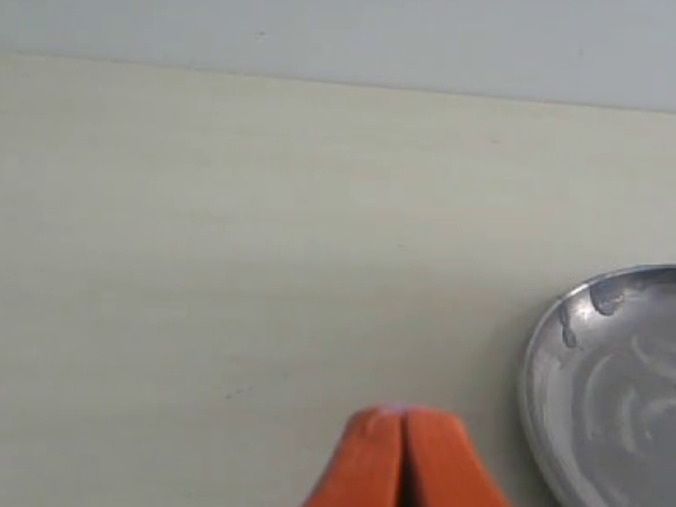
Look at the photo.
(1) Is point 74,217 farther from the camera than point 363,165?
A) Yes
B) No
Solution: B
(2) Straight-line distance, point 74,217 to point 479,232?
A) 22.8 centimeters
B) 14.1 centimeters
Solution: A
(3) What's the distance to point 308,339 from the camera position?
A) 21.0 centimeters
B) 40.7 centimeters
Solution: B
(4) Which is further off, point 496,124 or point 479,232?
A) point 496,124
B) point 479,232
Solution: A
(5) Point 239,136 vs point 301,440: how much deeper into the scene is the first?
A) 44.8 centimeters
B) 22.0 centimeters
Solution: B
